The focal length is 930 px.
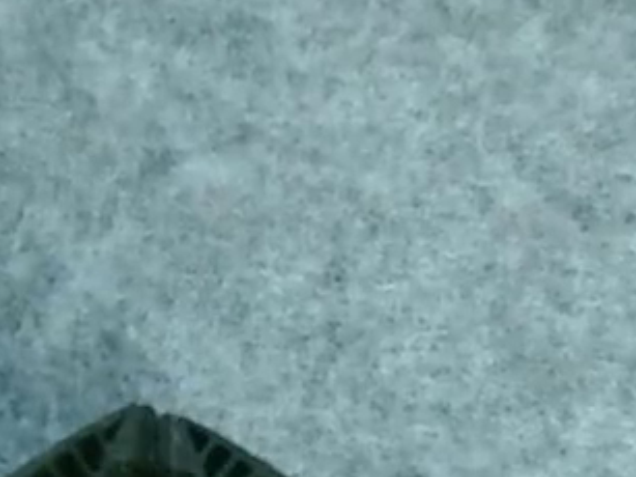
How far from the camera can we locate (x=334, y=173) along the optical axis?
0.521 feet

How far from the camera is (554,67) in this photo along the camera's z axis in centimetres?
17.1

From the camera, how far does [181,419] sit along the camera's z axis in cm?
12.1

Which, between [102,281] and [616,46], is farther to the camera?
[616,46]

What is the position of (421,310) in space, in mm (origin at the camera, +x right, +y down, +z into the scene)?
(17, 12, 155)

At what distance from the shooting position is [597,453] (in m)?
0.153

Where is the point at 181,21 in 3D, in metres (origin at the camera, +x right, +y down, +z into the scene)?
(-0.024, -0.038, 0.163)

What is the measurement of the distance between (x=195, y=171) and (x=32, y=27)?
0.038 metres

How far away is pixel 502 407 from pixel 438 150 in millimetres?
44

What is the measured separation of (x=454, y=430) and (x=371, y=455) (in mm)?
14

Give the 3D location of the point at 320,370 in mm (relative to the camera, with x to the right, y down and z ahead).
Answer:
(0, 21, 149)

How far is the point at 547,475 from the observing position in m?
0.151

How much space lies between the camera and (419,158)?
0.532 ft

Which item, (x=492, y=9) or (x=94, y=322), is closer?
(x=94, y=322)

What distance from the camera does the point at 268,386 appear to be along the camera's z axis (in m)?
0.147

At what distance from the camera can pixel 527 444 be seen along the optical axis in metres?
0.152

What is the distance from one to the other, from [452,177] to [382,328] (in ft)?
0.096

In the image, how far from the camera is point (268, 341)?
149mm

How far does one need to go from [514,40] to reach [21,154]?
88 millimetres

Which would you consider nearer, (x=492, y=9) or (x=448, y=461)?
(x=448, y=461)

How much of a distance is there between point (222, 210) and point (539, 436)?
6.2cm
